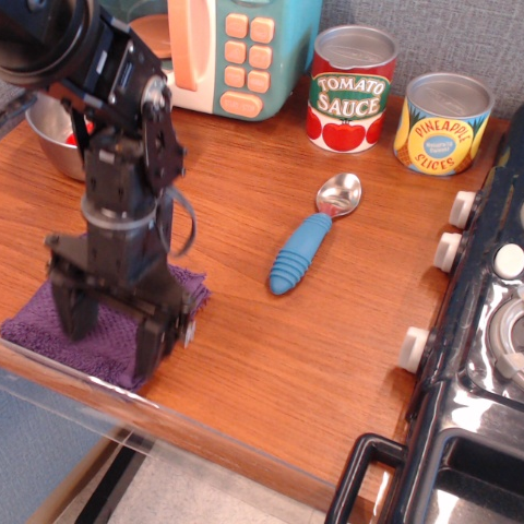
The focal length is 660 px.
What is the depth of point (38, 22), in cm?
22.0
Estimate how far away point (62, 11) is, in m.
0.223
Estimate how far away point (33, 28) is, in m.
0.218
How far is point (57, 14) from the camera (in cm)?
22.4
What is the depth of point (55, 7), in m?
0.225
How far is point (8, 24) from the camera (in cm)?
21.6
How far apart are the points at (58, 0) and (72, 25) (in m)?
0.009
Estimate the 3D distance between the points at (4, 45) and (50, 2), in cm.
2.2
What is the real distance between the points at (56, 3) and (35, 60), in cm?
2.1
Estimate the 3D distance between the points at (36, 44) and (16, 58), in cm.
1.0
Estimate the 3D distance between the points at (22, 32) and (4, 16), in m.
0.012
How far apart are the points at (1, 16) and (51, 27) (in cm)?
1.9
